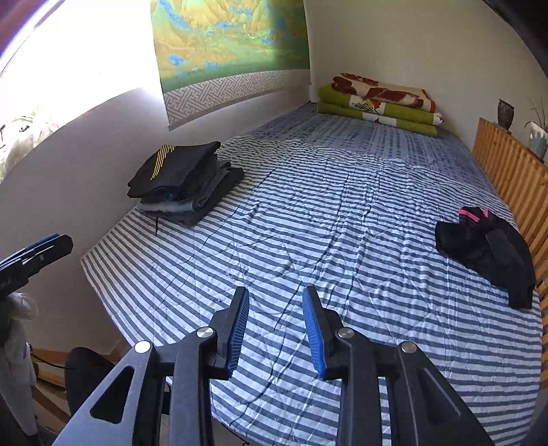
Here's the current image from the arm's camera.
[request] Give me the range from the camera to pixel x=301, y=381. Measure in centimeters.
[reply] The camera is 26.6 centimeters from pixel x=301, y=381.
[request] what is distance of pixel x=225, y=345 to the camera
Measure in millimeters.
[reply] 74 millimeters.
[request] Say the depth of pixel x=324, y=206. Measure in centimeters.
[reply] Roughly 54.6 centimeters.
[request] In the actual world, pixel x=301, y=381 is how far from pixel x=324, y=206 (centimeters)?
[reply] About 42.1 centimeters apart.
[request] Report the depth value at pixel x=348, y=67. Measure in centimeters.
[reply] Looks like 128.1 centimeters.
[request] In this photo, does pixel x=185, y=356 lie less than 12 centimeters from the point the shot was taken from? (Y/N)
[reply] Y.
